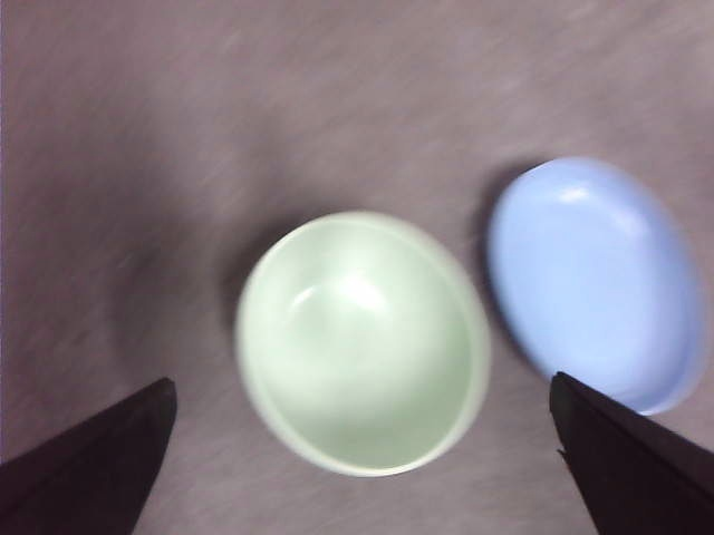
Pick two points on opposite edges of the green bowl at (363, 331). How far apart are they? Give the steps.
Real size ≈ 14.3 cm
Opposite edges: (363, 212), (363, 475)
Apparent size = 475 - 212 = 263 px
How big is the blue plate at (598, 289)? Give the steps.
Real size ≈ 20.2 cm
Opposite edges: (538, 166), (660, 410)
Apparent size = √((660 - 538)² + (410 - 166)²) = 273 px
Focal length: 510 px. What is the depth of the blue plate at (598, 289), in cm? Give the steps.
Depth = focal length · real size / apparent size = 510 · 20.2 / 273 = 37.7 cm
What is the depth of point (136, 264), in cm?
28.6
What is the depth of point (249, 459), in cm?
27.8
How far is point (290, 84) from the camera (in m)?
0.366
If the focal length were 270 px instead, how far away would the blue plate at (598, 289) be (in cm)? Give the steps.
Depth = focal length · real size / apparent size = 270 · 20.2 / 273 = 20.0 cm
